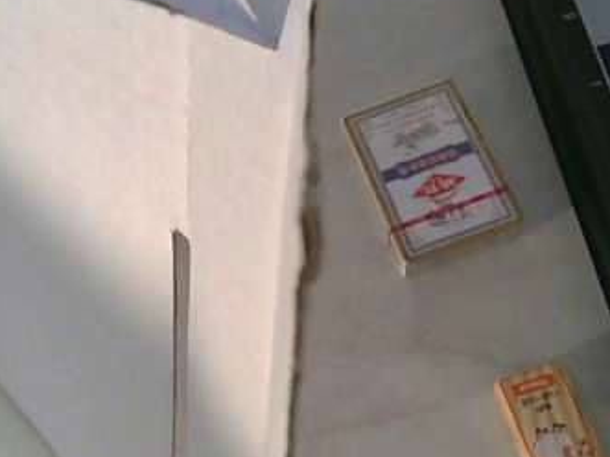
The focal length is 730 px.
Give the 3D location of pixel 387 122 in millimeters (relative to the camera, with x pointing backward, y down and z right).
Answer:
(-376, -53, 41)

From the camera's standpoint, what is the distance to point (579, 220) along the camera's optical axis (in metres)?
0.360

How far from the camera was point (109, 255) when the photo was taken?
14.5 centimetres

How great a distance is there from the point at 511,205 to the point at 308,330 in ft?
0.367

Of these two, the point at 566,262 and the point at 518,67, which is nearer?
the point at 566,262

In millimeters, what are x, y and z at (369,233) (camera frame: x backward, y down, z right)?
(-371, 3, 32)

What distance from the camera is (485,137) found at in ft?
1.268

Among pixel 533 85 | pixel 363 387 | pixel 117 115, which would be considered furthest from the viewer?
pixel 533 85

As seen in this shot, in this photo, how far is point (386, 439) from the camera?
0.326 metres

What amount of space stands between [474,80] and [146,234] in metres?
0.306

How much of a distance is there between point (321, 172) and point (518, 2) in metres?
0.138

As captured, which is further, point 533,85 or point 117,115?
point 533,85

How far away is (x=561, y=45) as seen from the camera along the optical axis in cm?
35.7

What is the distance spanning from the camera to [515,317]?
34.3 centimetres

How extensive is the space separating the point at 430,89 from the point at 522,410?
16.6cm

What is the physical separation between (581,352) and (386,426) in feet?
0.309

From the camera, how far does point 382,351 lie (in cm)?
34.4

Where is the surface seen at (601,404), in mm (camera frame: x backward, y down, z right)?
(-322, 78, 130)

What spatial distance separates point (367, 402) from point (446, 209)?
99 millimetres

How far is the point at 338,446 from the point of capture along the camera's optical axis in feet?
1.070

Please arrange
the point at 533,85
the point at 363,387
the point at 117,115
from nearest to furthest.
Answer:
the point at 117,115 < the point at 363,387 < the point at 533,85

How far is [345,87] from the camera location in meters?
0.410
